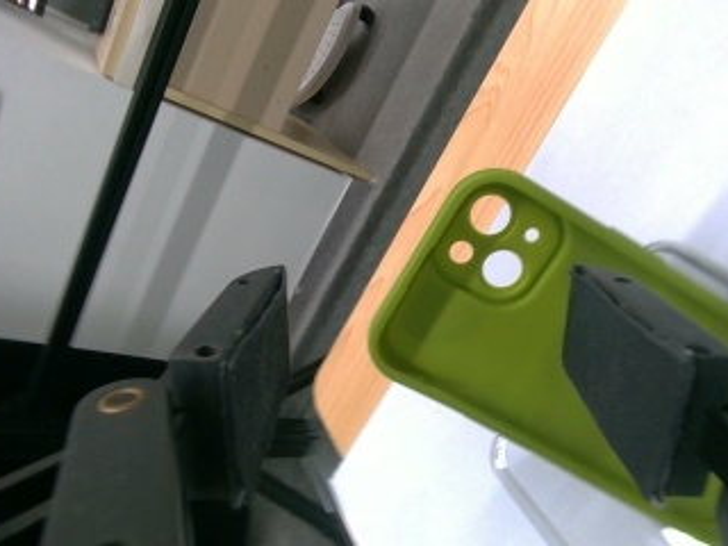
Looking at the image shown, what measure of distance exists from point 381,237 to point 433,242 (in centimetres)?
126.5

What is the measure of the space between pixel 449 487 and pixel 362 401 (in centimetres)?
11.5

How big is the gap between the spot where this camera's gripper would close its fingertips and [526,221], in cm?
5.6

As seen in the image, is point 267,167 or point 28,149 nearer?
point 28,149

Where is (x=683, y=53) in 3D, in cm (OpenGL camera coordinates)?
(15.3, 10.5, -22.9)

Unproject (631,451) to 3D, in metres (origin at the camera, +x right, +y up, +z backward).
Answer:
(0.045, -0.030, -0.082)

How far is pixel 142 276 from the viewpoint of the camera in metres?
1.29

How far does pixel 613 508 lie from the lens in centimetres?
21.4

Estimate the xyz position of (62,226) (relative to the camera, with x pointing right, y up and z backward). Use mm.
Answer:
(-692, 107, -1148)

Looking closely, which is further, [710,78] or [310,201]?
[310,201]

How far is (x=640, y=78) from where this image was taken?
24.3 cm

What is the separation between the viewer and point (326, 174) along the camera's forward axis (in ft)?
4.57

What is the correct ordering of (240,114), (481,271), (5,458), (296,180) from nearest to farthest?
1. (481,271)
2. (5,458)
3. (240,114)
4. (296,180)

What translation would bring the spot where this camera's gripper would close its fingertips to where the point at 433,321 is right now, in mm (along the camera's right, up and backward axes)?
(10, -9, -50)

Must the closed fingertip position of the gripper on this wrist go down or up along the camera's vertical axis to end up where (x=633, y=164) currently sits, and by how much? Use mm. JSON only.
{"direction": "up", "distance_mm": 60}

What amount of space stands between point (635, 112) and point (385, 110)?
1.34m

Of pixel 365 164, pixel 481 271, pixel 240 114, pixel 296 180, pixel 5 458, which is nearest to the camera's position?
pixel 481 271

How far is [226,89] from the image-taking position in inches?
46.64

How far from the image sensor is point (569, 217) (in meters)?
0.14

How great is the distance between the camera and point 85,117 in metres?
1.05

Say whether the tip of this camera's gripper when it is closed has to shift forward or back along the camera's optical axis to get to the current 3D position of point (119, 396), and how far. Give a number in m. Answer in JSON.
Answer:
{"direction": "back", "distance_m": 0.042}

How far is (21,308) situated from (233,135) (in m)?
0.66

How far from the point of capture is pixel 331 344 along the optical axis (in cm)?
149.5

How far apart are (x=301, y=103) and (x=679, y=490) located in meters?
1.84

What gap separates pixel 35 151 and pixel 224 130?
0.39m

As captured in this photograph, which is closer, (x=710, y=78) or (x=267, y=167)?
(x=710, y=78)

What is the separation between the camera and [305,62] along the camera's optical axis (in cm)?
124.2
